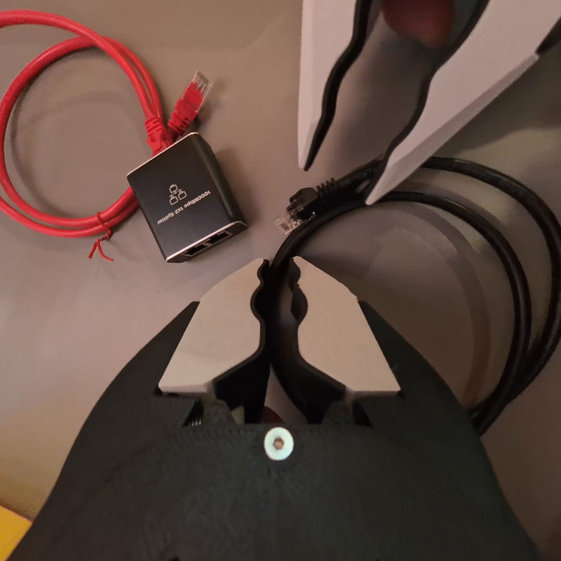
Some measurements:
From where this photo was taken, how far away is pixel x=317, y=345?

75 millimetres

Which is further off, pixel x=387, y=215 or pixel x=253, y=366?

Pixel x=387, y=215

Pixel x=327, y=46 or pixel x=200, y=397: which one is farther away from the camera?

Pixel x=327, y=46

